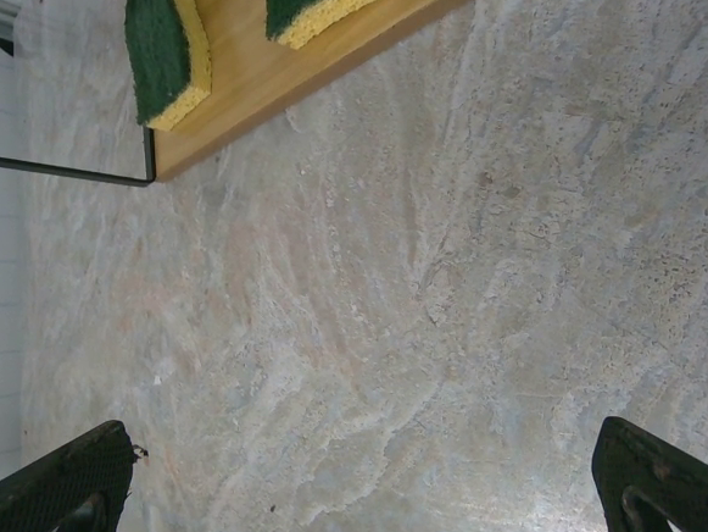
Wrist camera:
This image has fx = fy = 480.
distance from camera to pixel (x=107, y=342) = 460 millimetres
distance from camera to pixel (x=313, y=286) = 267 millimetres
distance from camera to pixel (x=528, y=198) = 186 millimetres
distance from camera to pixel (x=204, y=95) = 321 millimetres
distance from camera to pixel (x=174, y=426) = 368 millimetres
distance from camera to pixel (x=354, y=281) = 247 millimetres
